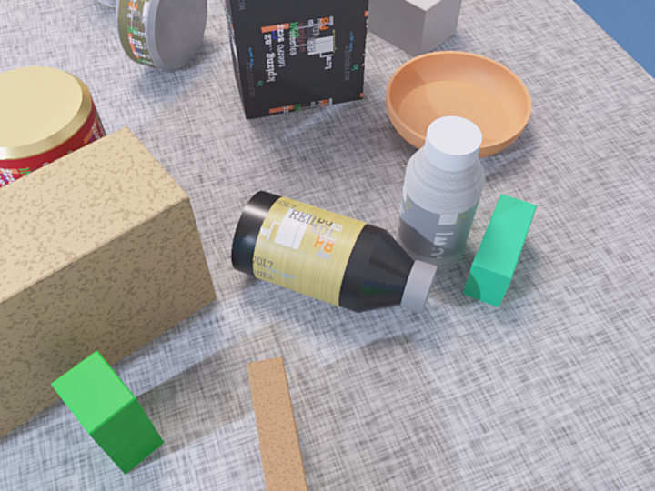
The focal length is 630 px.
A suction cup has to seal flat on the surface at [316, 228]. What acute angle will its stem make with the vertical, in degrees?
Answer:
3
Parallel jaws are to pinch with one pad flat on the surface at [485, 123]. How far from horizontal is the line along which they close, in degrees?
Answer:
90
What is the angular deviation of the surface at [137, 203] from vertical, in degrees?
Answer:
90
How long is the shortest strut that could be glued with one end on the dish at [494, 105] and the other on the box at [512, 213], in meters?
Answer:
0.049
